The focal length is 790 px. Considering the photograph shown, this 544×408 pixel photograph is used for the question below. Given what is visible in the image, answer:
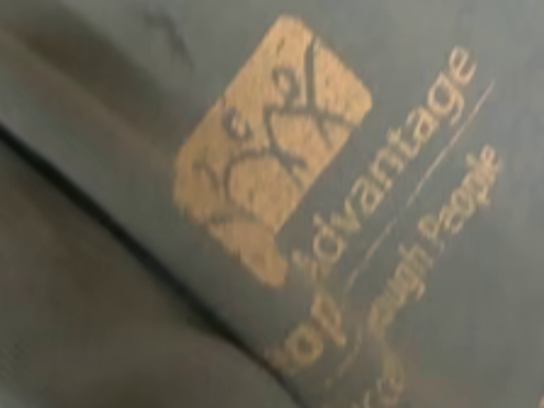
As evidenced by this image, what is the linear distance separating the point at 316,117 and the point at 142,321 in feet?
0.12

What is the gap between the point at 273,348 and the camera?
0.11 meters

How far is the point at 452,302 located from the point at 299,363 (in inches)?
0.90

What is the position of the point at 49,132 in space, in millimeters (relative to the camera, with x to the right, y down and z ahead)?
(-29, -9, 99)

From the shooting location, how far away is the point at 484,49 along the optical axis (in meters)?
0.12

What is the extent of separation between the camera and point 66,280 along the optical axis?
0.10 meters

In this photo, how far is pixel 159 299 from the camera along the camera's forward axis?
10.6 centimetres

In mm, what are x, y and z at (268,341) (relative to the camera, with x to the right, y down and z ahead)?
(-1, 19, 110)

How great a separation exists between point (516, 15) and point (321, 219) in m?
0.04

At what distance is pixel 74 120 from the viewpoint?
0.10 m

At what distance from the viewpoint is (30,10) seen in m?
0.10

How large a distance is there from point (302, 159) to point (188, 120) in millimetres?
17

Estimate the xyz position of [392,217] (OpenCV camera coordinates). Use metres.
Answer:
(0.016, 0.002, 0.114)

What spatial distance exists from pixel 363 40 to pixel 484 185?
2.7cm

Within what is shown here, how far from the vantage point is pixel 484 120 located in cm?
11.8

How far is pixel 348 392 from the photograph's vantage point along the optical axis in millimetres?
113

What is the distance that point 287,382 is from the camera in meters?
0.11
